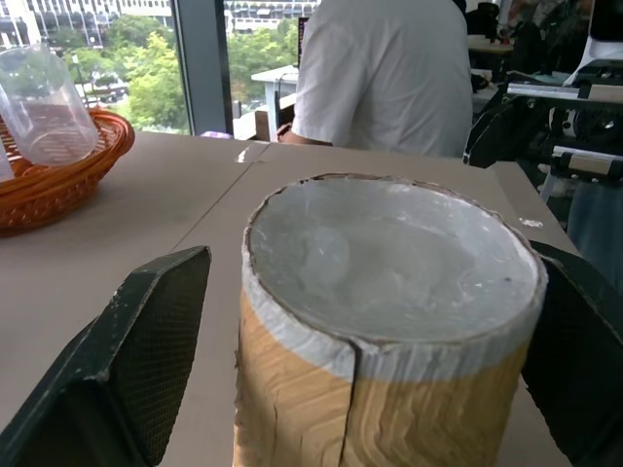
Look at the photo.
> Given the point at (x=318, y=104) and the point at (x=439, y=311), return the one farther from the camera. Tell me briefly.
Farther: the point at (x=318, y=104)
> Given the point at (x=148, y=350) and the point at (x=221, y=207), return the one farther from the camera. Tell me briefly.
Farther: the point at (x=221, y=207)
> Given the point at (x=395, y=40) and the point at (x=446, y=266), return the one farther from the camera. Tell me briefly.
Farther: the point at (x=395, y=40)
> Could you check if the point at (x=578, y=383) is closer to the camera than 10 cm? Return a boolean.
True
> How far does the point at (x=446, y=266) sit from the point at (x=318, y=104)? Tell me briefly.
About 73.5 cm, straight-line.
